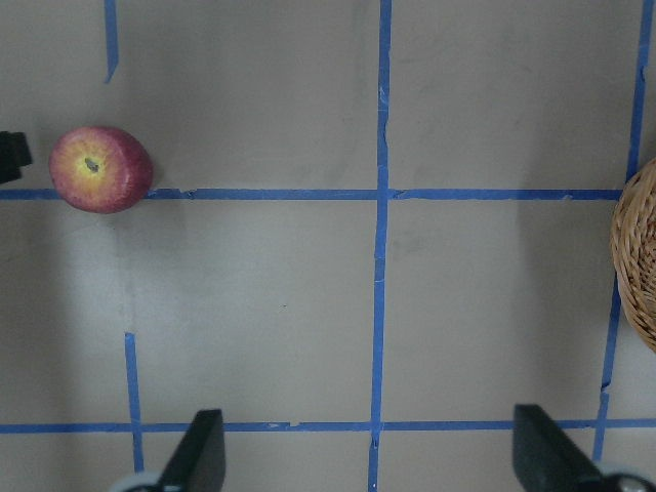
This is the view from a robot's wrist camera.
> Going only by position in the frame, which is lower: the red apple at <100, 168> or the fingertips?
the fingertips
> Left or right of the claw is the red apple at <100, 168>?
left
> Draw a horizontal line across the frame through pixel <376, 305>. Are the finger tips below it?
yes
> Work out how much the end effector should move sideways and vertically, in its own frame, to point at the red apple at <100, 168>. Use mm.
194 to the left, then 94 up
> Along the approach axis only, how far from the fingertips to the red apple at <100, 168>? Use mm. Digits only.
228
